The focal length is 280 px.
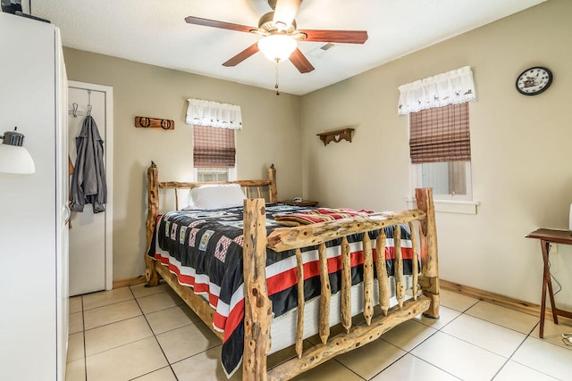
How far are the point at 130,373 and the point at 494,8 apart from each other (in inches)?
155

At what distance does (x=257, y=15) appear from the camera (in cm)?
239

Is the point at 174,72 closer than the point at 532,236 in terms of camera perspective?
No

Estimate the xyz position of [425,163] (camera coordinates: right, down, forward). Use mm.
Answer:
(1620, -310, 3211)

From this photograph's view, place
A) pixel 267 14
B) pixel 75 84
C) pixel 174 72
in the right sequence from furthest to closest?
pixel 174 72 > pixel 75 84 > pixel 267 14

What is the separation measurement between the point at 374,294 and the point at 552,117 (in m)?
2.07

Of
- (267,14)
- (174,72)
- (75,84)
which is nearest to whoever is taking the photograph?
(267,14)

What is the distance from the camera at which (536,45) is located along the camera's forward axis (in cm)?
235

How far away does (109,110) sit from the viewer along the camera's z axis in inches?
121

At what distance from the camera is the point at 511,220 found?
2.52 m

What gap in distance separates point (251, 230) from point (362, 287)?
101cm

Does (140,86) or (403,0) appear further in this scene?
(140,86)

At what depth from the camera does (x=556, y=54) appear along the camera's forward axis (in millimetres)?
2260

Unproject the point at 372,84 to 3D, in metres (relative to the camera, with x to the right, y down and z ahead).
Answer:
(1.13, -1.39, 3.62)

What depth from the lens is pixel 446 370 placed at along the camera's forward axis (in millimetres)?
1742

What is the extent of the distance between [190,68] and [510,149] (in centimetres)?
356

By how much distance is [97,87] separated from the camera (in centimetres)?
302

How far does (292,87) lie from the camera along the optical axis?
433 centimetres

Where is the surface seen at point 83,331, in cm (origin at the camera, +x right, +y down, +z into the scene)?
(-164, 114, 225)

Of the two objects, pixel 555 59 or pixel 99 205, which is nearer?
pixel 555 59

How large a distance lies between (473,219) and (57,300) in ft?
10.9

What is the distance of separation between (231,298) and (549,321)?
2.62m

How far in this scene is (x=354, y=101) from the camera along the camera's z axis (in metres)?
3.85
